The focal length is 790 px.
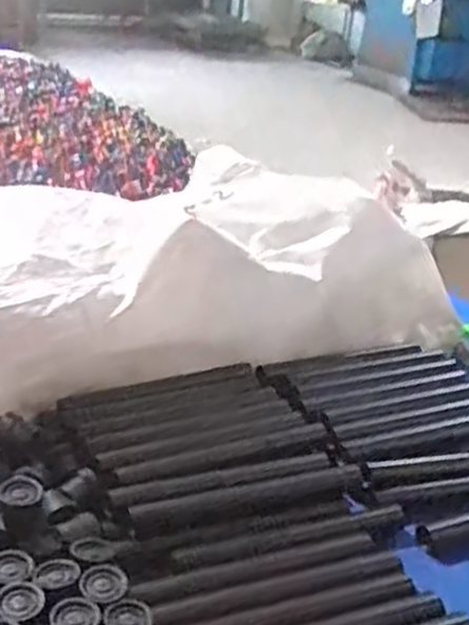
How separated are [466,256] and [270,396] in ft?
3.777

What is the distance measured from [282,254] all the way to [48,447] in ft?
1.173

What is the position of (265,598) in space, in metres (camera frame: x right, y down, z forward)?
(0.024, 0.225, 0.614)

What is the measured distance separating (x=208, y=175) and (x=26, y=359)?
1.329 feet

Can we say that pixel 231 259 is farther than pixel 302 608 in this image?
Yes

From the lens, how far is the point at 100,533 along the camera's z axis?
2.103 feet

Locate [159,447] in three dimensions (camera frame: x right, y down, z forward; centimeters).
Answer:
(-7.0, 12.6, 72.8)

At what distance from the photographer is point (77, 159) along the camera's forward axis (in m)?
1.676

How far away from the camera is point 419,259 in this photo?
103.1cm

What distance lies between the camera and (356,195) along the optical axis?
1027 millimetres

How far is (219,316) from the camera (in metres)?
0.884

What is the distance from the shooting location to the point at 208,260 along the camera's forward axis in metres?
0.842

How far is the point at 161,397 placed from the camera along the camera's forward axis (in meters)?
0.795

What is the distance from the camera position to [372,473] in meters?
0.760

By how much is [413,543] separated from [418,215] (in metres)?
1.395

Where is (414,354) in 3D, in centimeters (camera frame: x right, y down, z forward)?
(22.2, 5.3, 100.2)

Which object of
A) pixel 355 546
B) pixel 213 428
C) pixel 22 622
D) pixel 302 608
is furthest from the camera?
pixel 213 428

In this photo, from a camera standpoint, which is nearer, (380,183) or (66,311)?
(66,311)

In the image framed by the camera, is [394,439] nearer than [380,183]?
Yes

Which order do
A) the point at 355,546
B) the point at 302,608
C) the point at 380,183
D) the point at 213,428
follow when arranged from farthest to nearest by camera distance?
the point at 380,183
the point at 213,428
the point at 355,546
the point at 302,608

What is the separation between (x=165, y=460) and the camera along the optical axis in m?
0.716

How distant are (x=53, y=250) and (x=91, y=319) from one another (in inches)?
3.11

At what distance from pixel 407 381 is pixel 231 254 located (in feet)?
0.840
